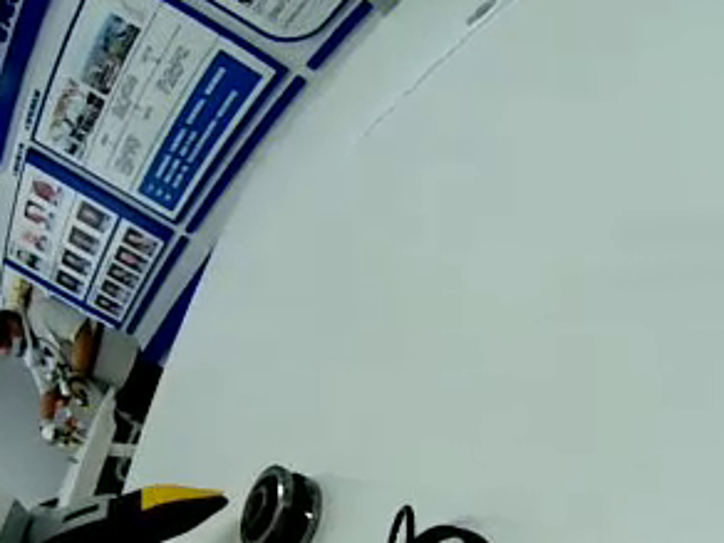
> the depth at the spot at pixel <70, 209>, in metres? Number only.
2.871
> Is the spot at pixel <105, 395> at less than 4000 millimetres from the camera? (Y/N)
Y
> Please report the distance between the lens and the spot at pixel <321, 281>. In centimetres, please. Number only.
36.6
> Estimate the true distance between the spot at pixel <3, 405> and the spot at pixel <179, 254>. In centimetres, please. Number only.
229.4
